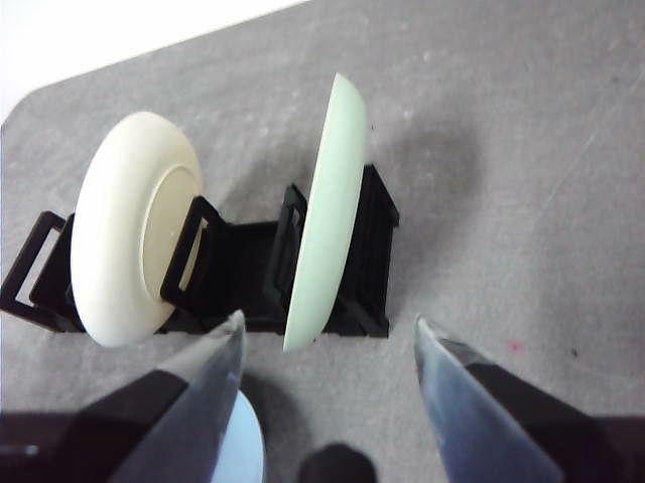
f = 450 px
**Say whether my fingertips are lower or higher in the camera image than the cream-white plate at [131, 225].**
The fingertips are lower in the camera image.

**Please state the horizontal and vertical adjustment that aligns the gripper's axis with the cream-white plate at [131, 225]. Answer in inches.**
The gripper should go 5.4 in left and 1.3 in down.

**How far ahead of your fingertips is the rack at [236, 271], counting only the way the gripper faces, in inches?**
Approx. 11.7 in.

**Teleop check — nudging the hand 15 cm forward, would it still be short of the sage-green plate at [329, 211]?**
No.

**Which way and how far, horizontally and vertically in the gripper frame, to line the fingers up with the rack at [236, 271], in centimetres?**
To center the rack at [236, 271] on the tool axis, the gripper moves 9.4 cm left and 12.1 cm down.

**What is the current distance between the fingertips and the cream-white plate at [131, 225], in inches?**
About 9.1 in from the cream-white plate at [131, 225].

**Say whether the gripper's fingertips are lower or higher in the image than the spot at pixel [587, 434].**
In the image, the gripper's fingertips appear higher than the spot at pixel [587, 434].

